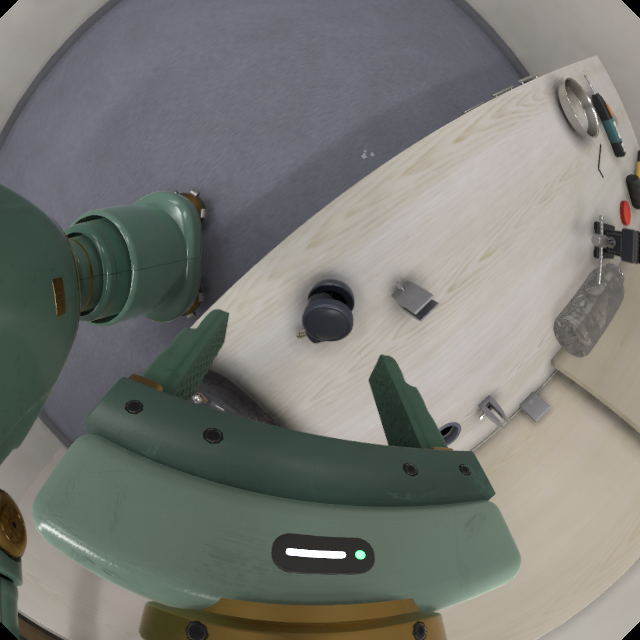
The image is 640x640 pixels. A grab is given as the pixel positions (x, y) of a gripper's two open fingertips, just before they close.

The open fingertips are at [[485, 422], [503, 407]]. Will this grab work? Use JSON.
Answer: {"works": true}

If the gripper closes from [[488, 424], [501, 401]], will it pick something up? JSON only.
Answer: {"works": true}

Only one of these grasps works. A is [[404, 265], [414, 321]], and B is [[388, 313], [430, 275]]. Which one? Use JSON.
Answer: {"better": "B", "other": "blocked"}

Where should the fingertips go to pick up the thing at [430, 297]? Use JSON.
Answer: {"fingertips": [[397, 308], [424, 283]]}

